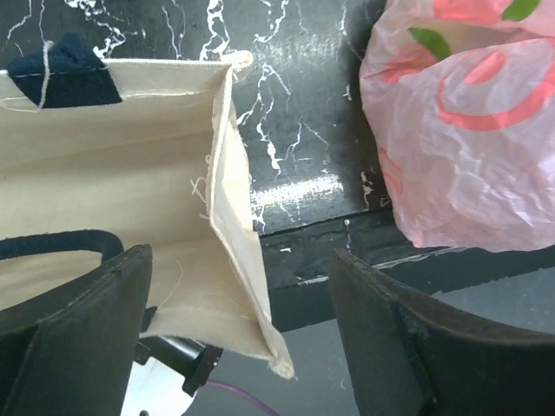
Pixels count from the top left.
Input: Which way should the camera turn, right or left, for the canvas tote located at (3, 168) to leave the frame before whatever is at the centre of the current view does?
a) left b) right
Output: b)
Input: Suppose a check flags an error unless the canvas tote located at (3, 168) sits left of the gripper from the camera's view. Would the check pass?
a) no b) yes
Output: b)
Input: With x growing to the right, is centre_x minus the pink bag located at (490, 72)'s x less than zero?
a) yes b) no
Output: a)
